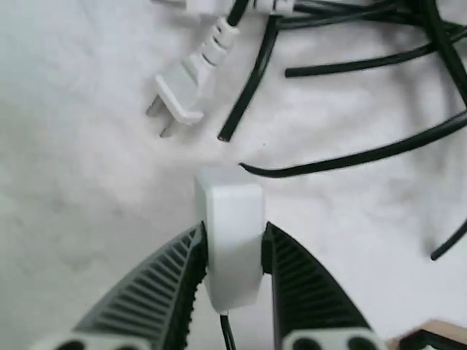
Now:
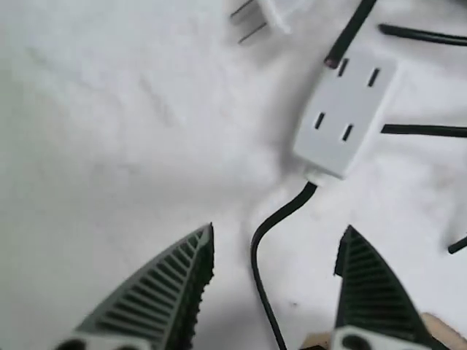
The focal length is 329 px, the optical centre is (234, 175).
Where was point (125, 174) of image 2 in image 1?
[99, 264]
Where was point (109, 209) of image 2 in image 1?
[96, 298]
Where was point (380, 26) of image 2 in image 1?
[285, 71]
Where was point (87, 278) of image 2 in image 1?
out of view
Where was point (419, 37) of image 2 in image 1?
[323, 69]
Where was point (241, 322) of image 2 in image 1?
out of view
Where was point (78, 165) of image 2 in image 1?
[57, 266]
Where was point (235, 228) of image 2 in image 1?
hidden
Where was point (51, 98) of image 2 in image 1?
[15, 215]
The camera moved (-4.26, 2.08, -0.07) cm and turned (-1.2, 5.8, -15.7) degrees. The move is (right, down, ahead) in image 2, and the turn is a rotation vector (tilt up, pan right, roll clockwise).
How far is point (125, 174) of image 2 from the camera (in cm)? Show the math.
In image 1: (99, 264)
Lens distortion: small
With the camera's turn undone = (99, 264) rotated by (1.2, -5.8, 15.7) degrees = (40, 215)
Disparity in x = 40 - 125 = -85 px
Pixels from centre = 40 - 234 = -194 px
Depth = (focal length · move right - pixels from centre · move ahead) / disparity = (329 · (-4.26) - (-194) · (-0.07)) / (-85) = (-1401.54 - 13.58) / (-85) = -1415.12 / (-85) = 16.6 cm
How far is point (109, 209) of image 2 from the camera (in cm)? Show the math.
In image 1: (96, 298)
Lens distortion: small
With the camera's turn undone = (96, 298) rotated by (1.2, -5.8, 15.7) degrees = (27, 248)
Disparity in x = 27 - 109 = -82 px
Pixels from centre = 27 - 234 = -207 px
Depth = (focal length · move right - pixels from centre · move ahead) / disparity = (329 · (-4.26) - (-207) · (-0.07)) / (-82) = (-1401.54 - 14.49) / (-82) = -1416.03 / (-82) = 17.3 cm
